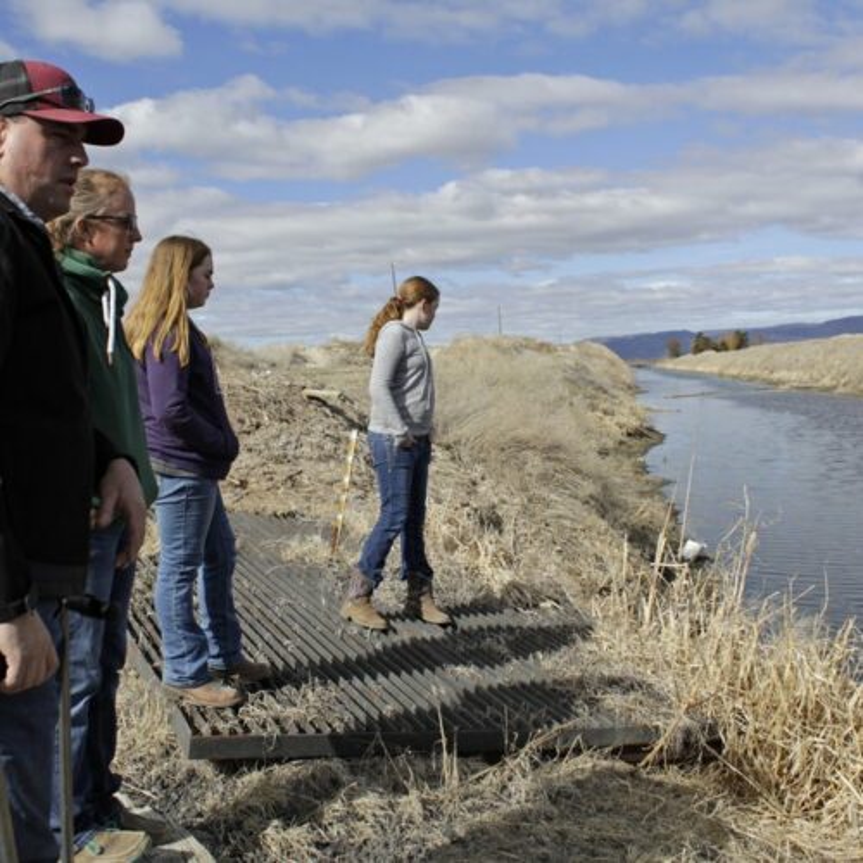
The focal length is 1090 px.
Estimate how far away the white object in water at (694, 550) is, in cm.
1133.6
